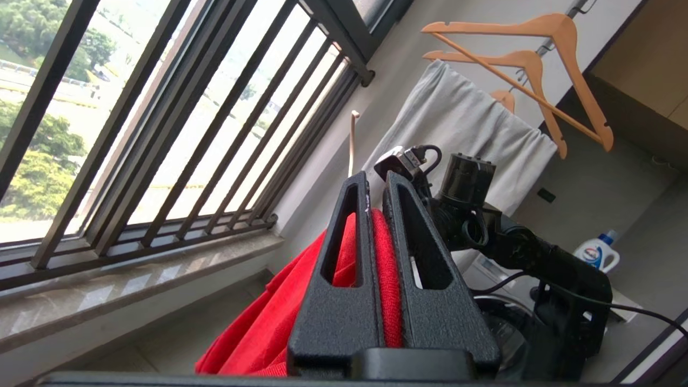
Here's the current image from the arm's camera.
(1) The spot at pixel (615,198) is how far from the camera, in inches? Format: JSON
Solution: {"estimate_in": 73.4}
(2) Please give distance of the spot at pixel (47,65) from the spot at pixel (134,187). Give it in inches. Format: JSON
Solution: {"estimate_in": 13.3}
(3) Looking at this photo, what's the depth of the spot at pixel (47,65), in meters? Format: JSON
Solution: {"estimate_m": 0.516}
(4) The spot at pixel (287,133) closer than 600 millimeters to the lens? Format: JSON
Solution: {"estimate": false}
